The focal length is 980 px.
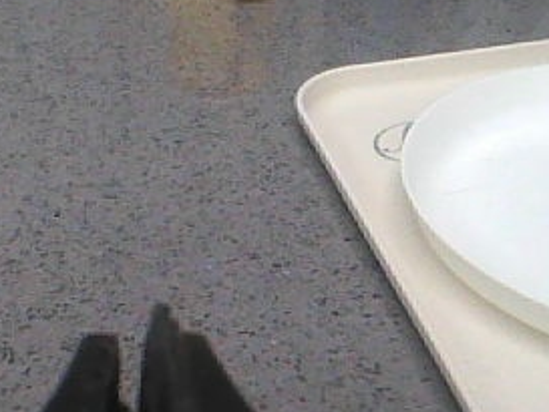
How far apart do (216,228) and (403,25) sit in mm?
214

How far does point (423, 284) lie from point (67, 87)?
21.8cm

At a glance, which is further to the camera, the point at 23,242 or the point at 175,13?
the point at 175,13

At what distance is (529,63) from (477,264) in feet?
0.629

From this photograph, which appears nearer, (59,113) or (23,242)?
(23,242)

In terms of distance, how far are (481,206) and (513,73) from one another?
0.083 meters

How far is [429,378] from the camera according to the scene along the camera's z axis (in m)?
0.322

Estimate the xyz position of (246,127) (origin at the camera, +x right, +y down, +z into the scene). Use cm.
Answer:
(-1.3, -3.6, 45.3)

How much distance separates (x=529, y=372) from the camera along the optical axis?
324mm

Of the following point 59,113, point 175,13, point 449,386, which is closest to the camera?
point 449,386

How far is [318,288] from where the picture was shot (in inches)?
14.05

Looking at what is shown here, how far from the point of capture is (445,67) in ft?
1.600

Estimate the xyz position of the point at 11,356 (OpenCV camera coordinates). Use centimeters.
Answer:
(-8.8, 5.1, 32.3)

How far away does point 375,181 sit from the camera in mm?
414

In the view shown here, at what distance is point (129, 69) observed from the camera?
1.646ft

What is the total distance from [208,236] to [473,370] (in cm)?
11.2

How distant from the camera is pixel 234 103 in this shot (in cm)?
47.2

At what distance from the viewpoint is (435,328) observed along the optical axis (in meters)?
0.327

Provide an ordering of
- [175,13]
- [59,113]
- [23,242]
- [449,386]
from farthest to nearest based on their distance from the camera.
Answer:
[175,13], [59,113], [23,242], [449,386]

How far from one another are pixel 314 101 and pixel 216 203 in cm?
8.8

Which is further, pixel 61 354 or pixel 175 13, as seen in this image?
pixel 175 13

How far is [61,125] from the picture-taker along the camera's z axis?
453 millimetres

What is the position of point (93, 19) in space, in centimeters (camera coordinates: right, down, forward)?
(-10.3, -10.7, 55.6)
